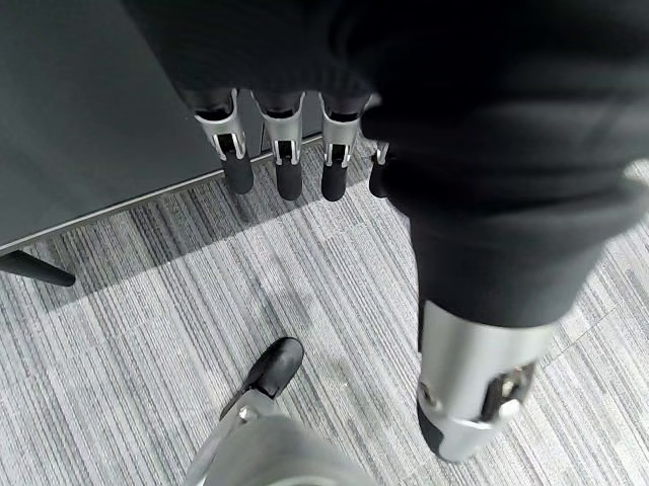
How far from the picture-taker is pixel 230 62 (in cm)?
7.1

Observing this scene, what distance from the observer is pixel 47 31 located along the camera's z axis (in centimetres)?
16.1

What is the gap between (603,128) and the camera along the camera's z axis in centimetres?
4.3

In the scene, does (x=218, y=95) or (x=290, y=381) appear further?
(x=290, y=381)

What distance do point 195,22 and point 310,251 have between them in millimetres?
589

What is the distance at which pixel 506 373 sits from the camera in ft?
0.250

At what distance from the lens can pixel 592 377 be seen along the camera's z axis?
711 mm

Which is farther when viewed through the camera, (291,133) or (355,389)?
(355,389)

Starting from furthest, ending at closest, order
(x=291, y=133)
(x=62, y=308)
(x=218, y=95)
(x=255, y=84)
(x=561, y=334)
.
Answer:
(x=561, y=334)
(x=62, y=308)
(x=291, y=133)
(x=218, y=95)
(x=255, y=84)

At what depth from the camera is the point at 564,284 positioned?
2.44 inches

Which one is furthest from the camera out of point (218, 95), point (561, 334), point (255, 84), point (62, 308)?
point (561, 334)

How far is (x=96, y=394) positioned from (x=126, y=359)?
69 millimetres

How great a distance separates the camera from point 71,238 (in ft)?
1.925

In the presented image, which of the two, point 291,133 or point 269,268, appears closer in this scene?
point 291,133

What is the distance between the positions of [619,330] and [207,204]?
98.8 cm

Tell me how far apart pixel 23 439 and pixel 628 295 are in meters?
1.285

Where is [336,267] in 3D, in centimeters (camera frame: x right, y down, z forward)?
(1.0, 1.4, 65.3)

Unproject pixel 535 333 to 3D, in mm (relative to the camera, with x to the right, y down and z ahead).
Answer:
(45, 16, 70)

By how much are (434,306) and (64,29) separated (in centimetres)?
22.8

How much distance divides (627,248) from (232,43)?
3.623ft

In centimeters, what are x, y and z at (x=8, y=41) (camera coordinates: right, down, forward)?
(-16.1, -11.0, 15.4)

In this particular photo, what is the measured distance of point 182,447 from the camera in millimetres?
550

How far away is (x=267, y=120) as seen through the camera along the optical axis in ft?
0.459
